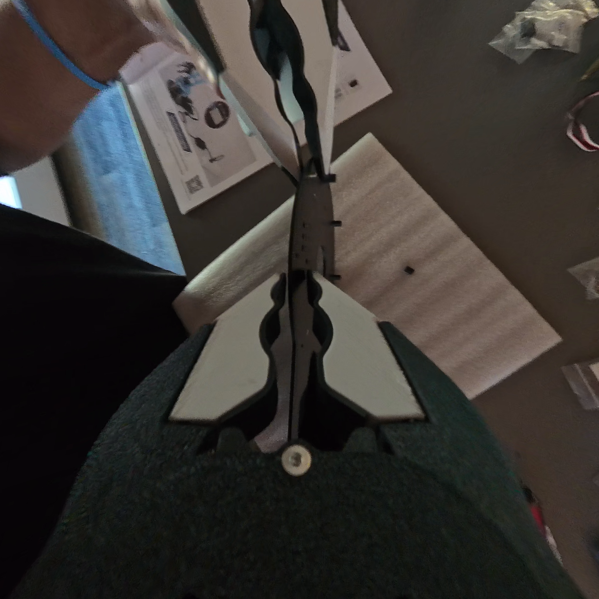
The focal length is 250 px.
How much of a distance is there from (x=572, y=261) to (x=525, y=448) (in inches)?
7.12

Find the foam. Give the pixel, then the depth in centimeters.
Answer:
[421, 291], 25.9 centimeters

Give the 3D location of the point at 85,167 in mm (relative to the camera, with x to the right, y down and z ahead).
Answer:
(-1468, -910, 1727)

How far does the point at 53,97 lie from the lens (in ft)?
0.723

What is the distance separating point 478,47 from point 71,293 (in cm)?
45.1

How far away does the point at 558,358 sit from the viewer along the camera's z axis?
9.26 inches

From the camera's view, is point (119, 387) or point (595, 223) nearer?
point (119, 387)

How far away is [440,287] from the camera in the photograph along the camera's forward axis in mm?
256

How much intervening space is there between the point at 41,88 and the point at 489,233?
0.426 metres

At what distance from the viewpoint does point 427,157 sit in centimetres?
27.0

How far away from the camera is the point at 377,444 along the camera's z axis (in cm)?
6.2

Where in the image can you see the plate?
(311, 226)

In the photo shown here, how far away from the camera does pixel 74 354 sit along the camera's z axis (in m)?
0.167

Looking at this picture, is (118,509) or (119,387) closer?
(118,509)

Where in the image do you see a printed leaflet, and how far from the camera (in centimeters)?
(194, 129), 32.6 centimeters

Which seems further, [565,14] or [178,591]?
[565,14]

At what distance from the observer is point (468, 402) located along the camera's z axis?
6.7 cm

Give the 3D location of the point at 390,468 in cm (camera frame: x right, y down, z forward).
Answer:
(1.8, 3.4, 5.0)

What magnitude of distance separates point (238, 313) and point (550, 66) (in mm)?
396

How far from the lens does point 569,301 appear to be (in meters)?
0.236
